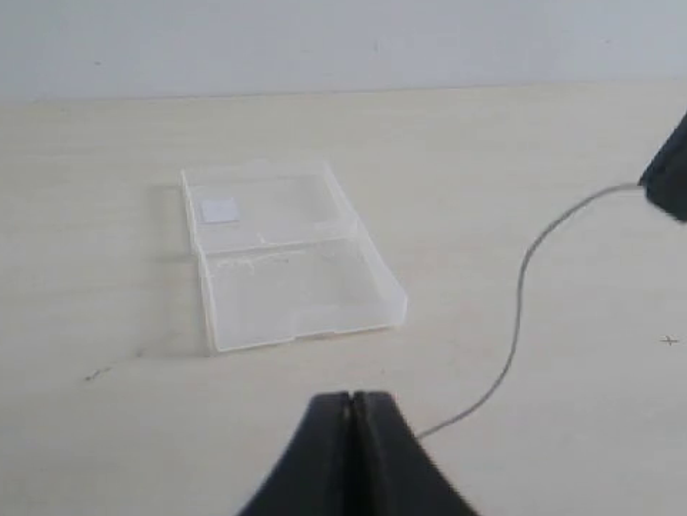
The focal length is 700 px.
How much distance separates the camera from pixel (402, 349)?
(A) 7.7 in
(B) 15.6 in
B
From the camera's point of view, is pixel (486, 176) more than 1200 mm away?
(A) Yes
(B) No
B
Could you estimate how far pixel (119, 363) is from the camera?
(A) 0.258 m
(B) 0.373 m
B
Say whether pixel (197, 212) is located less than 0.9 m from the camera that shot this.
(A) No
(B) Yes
B
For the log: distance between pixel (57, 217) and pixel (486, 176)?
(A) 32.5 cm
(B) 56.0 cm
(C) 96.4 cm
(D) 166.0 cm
A
